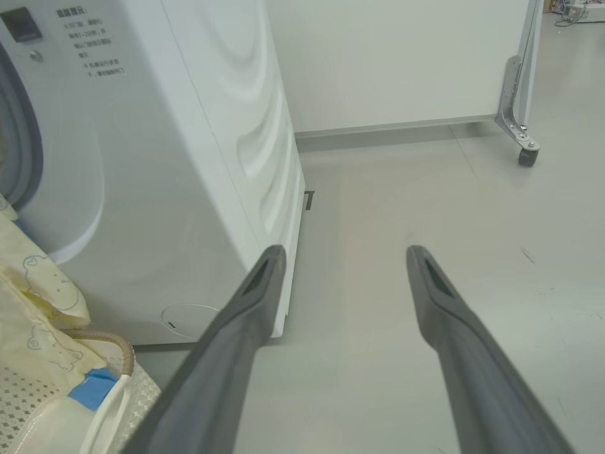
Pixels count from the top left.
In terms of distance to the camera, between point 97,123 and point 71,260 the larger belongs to point 71,260.
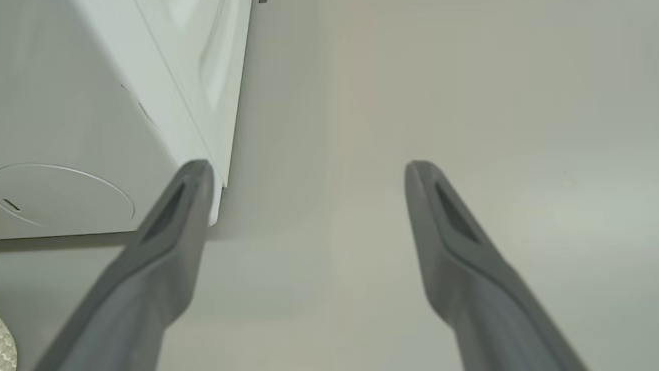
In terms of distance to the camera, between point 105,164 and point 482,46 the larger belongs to point 482,46.
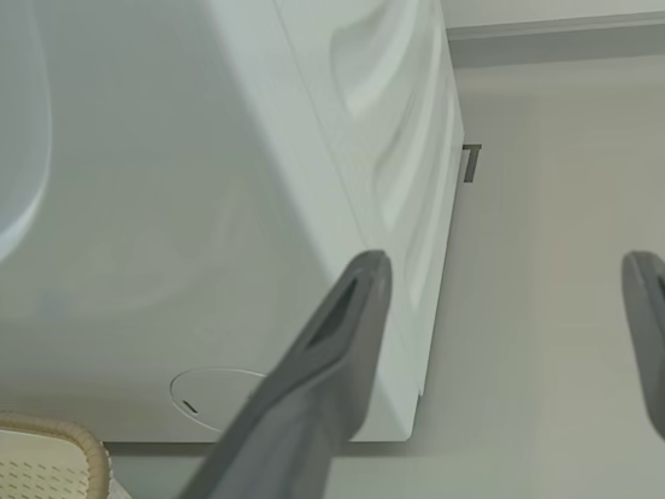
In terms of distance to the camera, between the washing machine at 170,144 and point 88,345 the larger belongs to point 88,345.
